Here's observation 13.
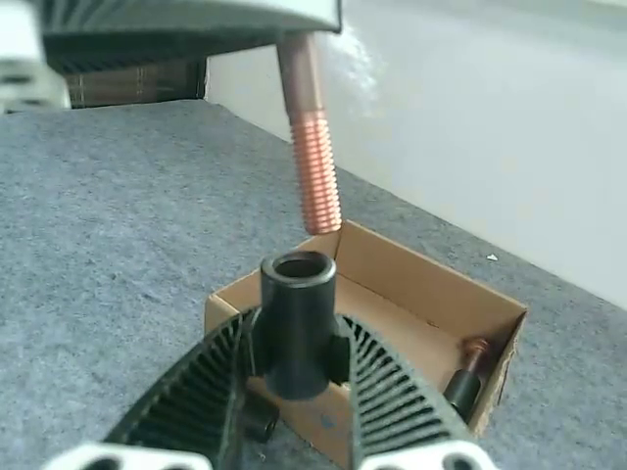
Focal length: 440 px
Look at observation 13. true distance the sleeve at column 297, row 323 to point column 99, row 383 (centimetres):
19.7
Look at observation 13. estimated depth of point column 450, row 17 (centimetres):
44.6
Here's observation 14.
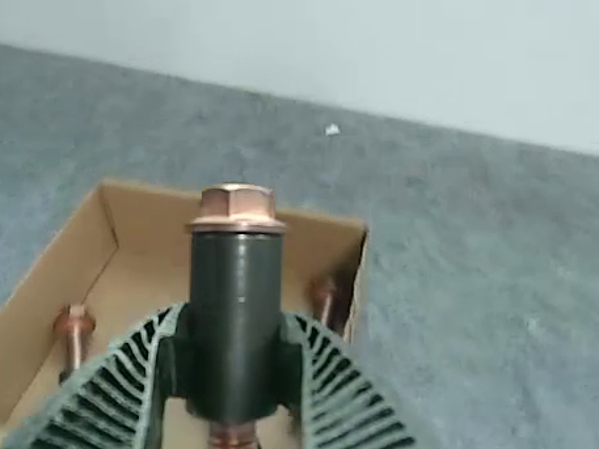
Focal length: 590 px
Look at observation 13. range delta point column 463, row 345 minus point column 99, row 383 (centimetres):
8.0
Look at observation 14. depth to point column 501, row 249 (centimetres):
35.9
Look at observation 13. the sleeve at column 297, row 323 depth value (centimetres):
10.8
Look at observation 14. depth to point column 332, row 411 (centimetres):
9.4
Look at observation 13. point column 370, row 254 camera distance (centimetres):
35.2
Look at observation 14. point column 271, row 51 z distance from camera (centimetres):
46.3
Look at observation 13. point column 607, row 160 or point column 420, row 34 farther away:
point column 420, row 34
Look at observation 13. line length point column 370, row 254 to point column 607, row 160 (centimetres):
23.1
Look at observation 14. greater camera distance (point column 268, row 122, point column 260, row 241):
point column 268, row 122
